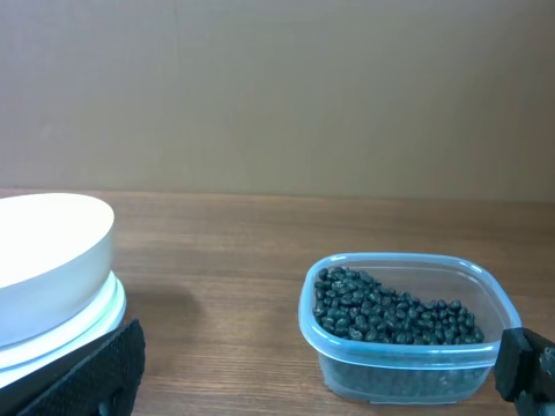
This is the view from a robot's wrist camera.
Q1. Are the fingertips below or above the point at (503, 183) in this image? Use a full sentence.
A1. The fingertips appear below the point at (503, 183) in the image.

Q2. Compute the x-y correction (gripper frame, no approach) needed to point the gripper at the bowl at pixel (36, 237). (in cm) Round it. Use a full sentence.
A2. In the end effector's frame, pointing the fingers straight at the bowl at pixel (36, 237) calls for a shift of 29 centimeters left and 11 centimeters down.

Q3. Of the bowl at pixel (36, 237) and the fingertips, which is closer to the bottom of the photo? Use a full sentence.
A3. The fingertips are closer to the bottom edge than the bowl at pixel (36, 237).

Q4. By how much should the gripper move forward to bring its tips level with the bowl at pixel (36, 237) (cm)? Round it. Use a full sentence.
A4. The axial distance from the jaws to the bowl at pixel (36, 237) is 24 centimeters.

